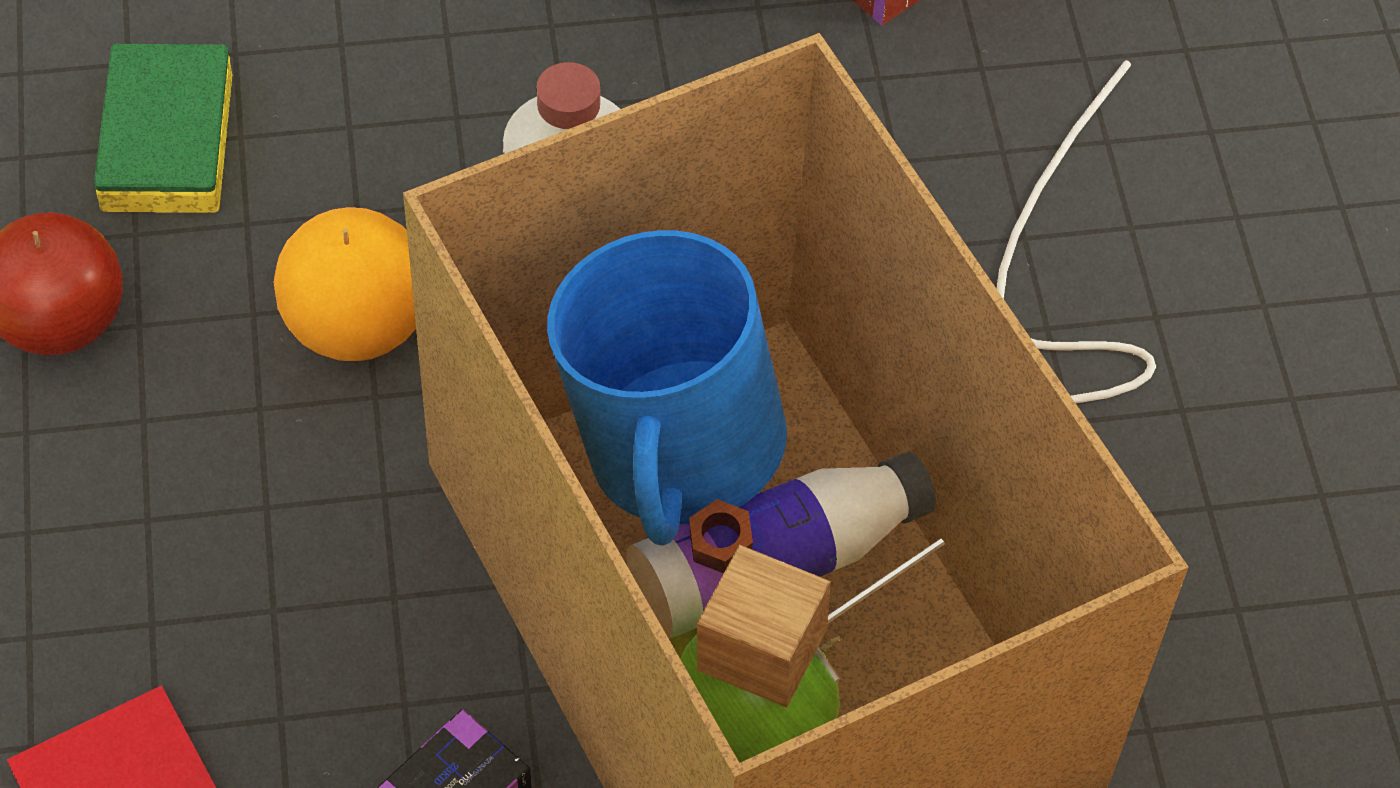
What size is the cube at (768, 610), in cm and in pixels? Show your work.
Actual span ≈ 5.6 cm
Edges: (736, 686), (788, 564)
Span in pixels = √((788 - 736)² + (686 - 564)²) = 133 px
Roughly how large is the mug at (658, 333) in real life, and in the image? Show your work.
Actual span ≈ 12.0 cm
Edges: (626, 236), (713, 500)
Span in pixels = √((713 - 626)² + (500 - 236)²) = 278 px
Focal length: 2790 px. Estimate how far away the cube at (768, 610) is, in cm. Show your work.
Depth = focal length × actual span / span in pixels = 2790 × 5.6 / 133 = 117.5 cm
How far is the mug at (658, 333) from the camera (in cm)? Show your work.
Depth = focal length × actual span / span in pixels = 2790 × 12.0 / 278 = 120.4 cm
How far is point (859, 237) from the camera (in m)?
1.27
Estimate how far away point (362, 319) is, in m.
1.34
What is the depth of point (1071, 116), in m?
1.49
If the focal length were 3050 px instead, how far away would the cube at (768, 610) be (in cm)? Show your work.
Depth = focal length × actual span / span in pixels = 3050 × 5.6 / 133 = 128.4 cm
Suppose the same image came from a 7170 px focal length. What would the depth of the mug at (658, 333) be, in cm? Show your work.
Depth = focal length × actual span / span in pixels = 7170 × 12.0 / 278 = 309.5 cm
